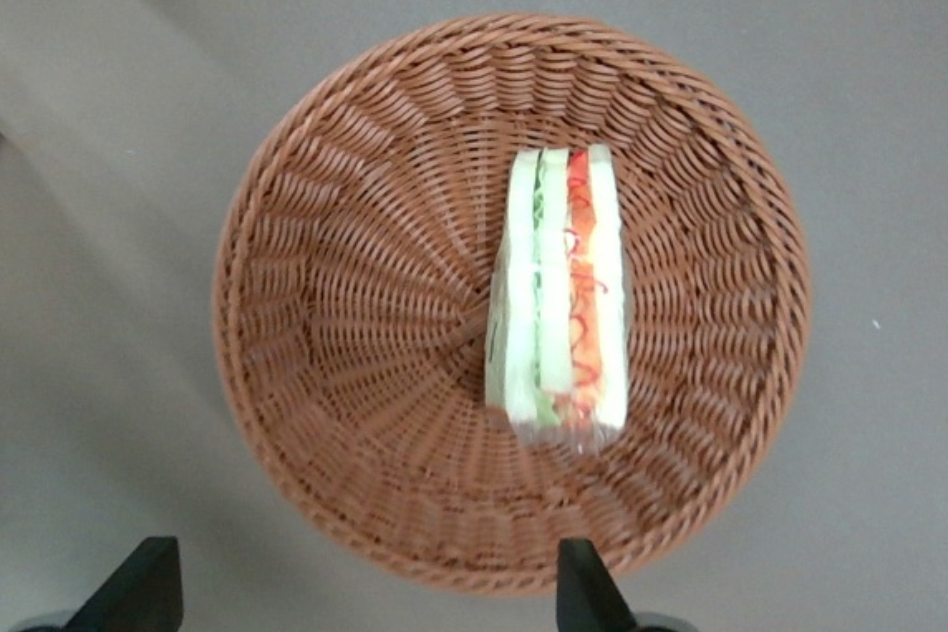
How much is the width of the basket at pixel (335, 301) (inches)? The basket at pixel (335, 301) is roughly 11.5in across.
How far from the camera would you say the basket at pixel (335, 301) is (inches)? The basket at pixel (335, 301) lies at roughly 14.4in from the camera.
